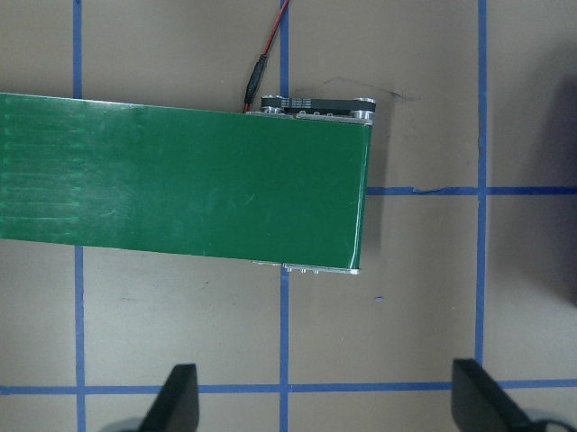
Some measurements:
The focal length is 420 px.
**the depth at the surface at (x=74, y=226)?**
0.43 metres

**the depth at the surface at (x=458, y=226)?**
0.50 metres

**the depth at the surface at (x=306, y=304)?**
0.50 metres

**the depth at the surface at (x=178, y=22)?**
0.49 metres

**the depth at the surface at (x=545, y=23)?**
0.50 metres

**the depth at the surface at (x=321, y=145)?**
0.43 metres

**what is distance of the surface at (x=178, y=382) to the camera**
0.13 metres

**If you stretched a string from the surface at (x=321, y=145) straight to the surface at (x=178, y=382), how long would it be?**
0.33 metres

